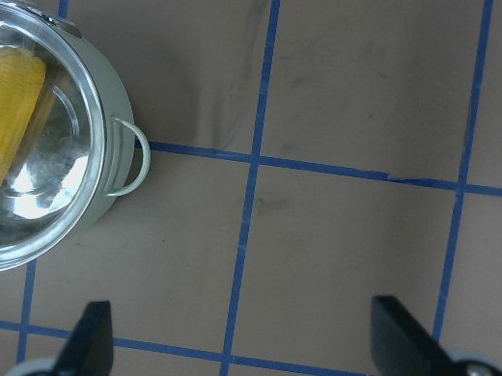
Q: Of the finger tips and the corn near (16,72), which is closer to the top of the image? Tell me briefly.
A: The corn near (16,72) is closer to the top edge than the finger tips.
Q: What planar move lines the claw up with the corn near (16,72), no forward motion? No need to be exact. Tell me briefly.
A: Approximately 194 millimeters to the left and 102 millimeters up.
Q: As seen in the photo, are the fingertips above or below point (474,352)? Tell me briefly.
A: In the photo, the fingertips are above point (474,352).
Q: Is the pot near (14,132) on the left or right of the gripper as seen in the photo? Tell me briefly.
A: Hmm, left.
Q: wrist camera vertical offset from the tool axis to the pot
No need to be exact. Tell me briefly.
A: Approximately 44 millimeters up.
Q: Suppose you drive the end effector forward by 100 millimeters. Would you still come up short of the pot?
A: yes
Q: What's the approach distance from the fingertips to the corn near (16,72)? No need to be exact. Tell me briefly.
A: About 279 millimeters.
